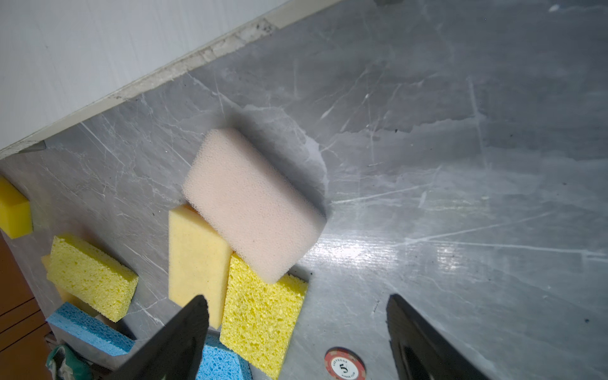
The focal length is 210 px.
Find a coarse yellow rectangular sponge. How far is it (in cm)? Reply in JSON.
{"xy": [89, 275], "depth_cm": 29.7}
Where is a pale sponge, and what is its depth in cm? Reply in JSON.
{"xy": [271, 224], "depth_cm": 16.4}
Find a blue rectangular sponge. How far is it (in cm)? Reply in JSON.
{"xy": [68, 318], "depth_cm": 31.1}
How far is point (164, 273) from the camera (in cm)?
27.6
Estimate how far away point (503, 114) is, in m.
0.118
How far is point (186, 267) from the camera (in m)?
0.224
